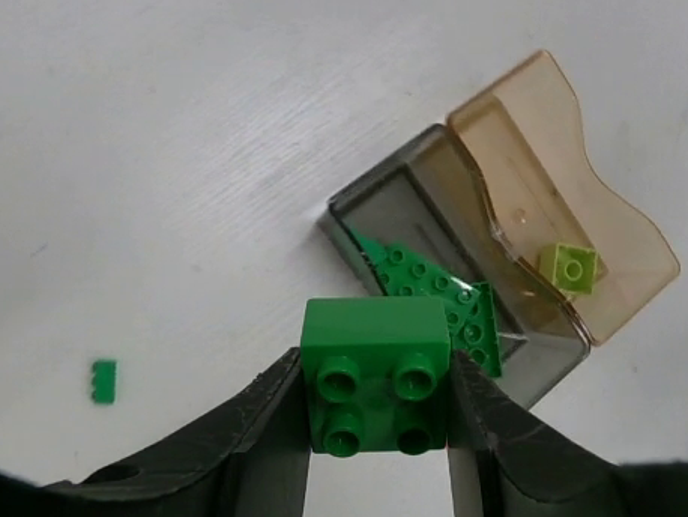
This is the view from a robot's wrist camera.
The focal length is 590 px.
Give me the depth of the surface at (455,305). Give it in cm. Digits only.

35.4

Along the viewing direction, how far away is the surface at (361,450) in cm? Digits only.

13.9

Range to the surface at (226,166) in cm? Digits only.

35.9

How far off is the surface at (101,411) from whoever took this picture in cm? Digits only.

33.6

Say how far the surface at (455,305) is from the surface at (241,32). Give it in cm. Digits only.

20.8

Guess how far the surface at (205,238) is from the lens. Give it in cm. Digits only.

35.4

